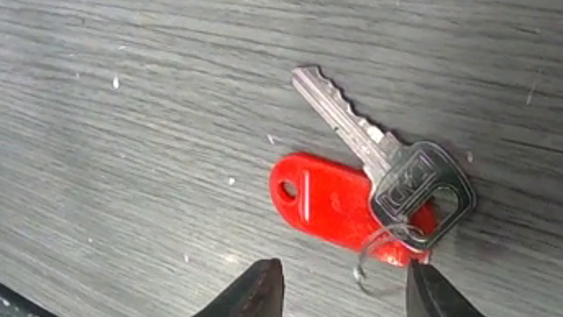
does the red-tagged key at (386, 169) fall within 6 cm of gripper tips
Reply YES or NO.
YES.
